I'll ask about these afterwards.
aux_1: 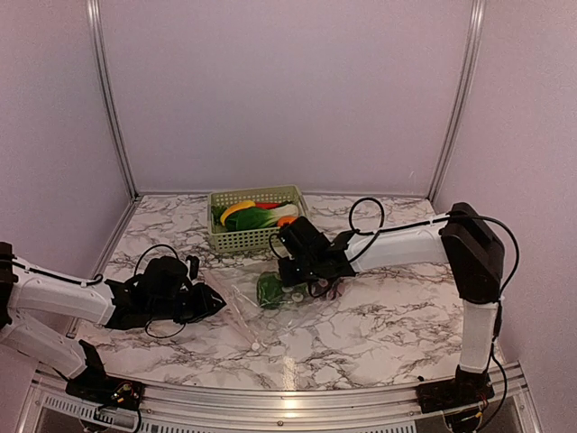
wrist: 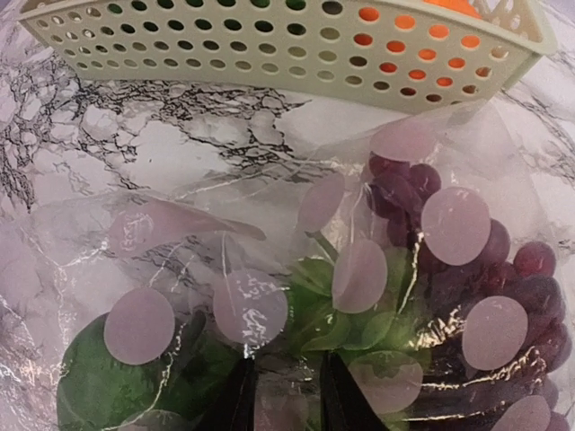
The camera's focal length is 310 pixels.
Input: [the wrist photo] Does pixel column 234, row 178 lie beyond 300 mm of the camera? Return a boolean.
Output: false
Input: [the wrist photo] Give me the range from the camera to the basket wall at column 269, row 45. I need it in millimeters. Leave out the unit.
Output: 135
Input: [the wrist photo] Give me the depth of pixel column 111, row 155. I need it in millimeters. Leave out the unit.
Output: 172
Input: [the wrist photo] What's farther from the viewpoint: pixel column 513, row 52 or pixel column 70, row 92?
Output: pixel column 70, row 92
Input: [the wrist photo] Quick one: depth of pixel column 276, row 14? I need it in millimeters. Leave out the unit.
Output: 113
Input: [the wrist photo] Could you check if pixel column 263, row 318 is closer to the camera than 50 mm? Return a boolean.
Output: false
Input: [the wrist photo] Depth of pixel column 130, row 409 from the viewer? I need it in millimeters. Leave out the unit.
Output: 75
